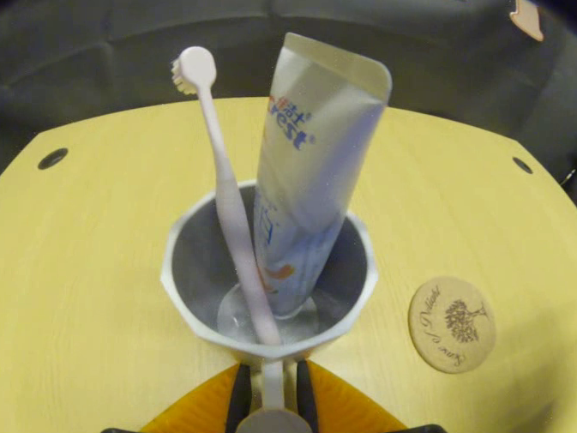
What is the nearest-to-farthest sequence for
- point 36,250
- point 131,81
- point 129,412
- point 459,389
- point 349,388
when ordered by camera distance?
point 349,388 < point 129,412 < point 459,389 < point 36,250 < point 131,81

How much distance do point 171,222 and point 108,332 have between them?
0.134 meters

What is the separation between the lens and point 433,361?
0.170 meters

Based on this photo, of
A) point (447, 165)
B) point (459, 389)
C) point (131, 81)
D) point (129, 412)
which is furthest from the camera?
point (131, 81)

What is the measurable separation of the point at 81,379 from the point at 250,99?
549mm

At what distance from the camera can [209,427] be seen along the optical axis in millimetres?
67

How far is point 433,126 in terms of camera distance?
0.489m

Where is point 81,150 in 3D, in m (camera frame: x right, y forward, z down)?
(-0.343, 0.357, -0.144)

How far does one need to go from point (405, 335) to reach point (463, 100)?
60.5cm

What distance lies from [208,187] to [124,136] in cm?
23.2

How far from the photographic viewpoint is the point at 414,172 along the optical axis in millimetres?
351

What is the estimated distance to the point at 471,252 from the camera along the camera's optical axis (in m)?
0.258

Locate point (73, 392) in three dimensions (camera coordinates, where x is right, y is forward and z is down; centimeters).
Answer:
(-17.1, 12.1, 15.1)

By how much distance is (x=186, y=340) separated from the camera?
0.174 meters

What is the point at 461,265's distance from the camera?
24.5 centimetres

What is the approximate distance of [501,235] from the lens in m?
0.286

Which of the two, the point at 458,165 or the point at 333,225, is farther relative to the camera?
the point at 458,165

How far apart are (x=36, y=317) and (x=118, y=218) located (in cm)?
15.1

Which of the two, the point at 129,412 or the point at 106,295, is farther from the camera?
the point at 106,295

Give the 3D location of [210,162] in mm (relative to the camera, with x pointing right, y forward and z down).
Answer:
(-96, 330, -79)

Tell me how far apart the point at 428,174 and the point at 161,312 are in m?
0.377

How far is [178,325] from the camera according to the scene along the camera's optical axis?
0.596 feet

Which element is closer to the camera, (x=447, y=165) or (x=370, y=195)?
(x=370, y=195)
